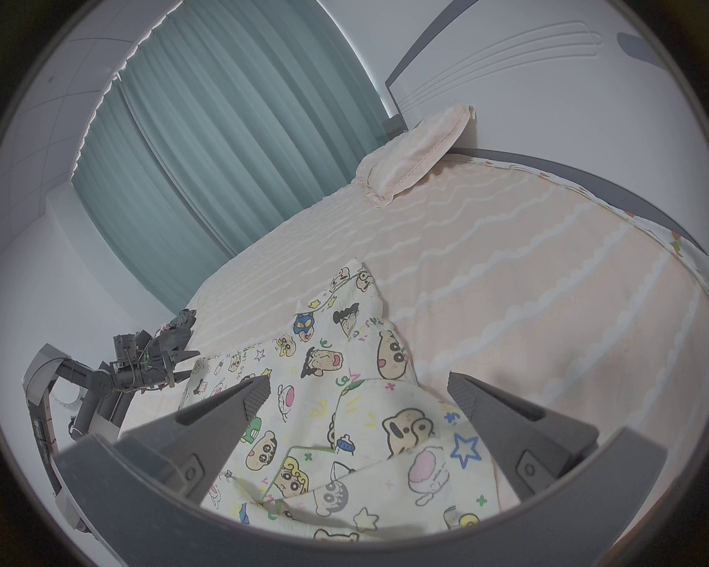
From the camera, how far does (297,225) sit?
3.113 feet

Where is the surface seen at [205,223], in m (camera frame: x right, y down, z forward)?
(-1.330, -0.539, 1.401)

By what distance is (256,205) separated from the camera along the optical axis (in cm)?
139.2

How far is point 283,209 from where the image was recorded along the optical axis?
1448 millimetres

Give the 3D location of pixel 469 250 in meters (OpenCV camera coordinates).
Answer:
(0.164, -0.048, 0.245)

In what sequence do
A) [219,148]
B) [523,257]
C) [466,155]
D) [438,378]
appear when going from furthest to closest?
[219,148] → [466,155] → [523,257] → [438,378]

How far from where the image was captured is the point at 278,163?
1234mm

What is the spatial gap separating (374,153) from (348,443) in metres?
1.111

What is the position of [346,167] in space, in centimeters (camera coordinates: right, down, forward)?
(-5.7, -89.9, 133.5)

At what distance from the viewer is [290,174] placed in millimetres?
1297

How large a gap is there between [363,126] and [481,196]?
1323 millimetres

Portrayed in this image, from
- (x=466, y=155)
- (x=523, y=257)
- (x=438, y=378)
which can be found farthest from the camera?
(x=466, y=155)

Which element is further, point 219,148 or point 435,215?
point 219,148

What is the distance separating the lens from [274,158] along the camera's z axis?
121.1 cm

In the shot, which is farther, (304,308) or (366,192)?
(366,192)

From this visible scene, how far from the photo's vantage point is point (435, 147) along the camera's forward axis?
0.472m

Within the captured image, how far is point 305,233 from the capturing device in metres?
0.735

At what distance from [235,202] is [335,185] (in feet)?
2.783

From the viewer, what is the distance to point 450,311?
200 millimetres

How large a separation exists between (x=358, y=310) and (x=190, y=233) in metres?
1.998

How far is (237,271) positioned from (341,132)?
1.210 m

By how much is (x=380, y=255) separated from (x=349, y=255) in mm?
82

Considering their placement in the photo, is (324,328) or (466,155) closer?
(324,328)
